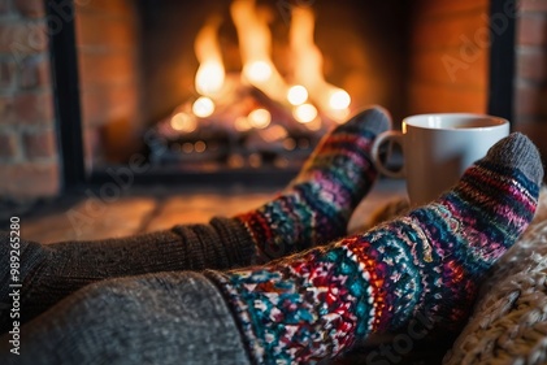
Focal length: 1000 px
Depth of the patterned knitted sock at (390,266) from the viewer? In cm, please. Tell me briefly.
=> Depth: 80.6cm.
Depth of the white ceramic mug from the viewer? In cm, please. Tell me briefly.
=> Depth: 92.3cm.
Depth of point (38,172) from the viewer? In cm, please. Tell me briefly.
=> Depth: 136.2cm.
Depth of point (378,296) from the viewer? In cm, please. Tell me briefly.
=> Depth: 80.0cm.
